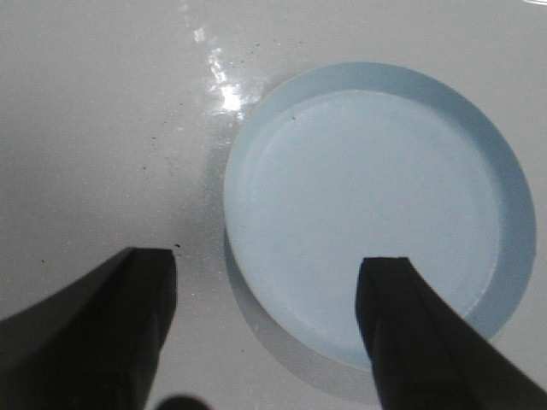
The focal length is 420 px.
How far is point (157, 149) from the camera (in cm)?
27.0
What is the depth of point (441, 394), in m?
0.069
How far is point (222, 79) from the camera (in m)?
0.291
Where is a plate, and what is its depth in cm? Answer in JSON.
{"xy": [363, 160], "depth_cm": 27.8}
